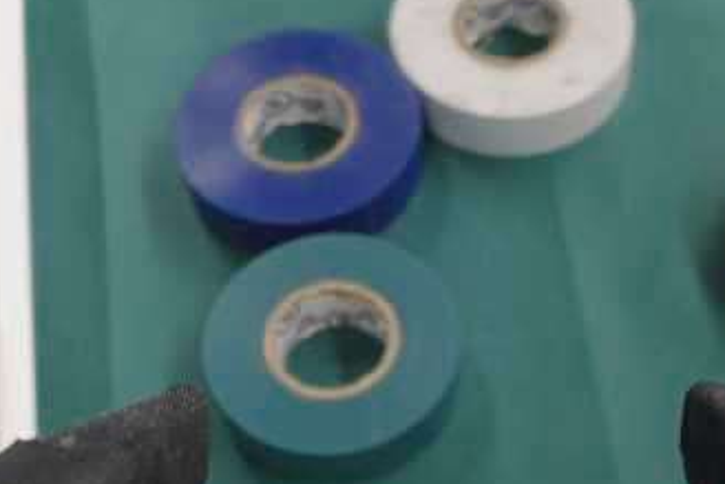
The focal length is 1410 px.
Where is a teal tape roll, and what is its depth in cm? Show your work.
Position in the image: (321, 283)
Opposite edges: (204, 355), (458, 355)
Size in pixels = 458 - 204 = 254 px
True size ~ 6.9 cm
Depth = focal length * true size / size in pixels = 1410 * 6.9 / 254 = 38.3 cm
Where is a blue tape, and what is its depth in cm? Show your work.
Position in the image: (257, 202)
Opposite edges: (178, 154), (420, 118)
Size in pixels = sqrt((420 - 178)**2 + (154 - 118)**2) = 245 px
True size ~ 7.3 cm
Depth = focal length * true size / size in pixels = 1410 * 7.3 / 245 = 42.0 cm
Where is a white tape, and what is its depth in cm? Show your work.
Position in the image: (498, 107)
Opposite edges: (392, 46), (631, 46)
Size in pixels = 631 - 392 = 239 px
True size ~ 7.3 cm
Depth = focal length * true size / size in pixels = 1410 * 7.3 / 239 = 43.1 cm
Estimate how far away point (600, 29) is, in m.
0.436
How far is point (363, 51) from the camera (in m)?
0.434
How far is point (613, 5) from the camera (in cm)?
44.1
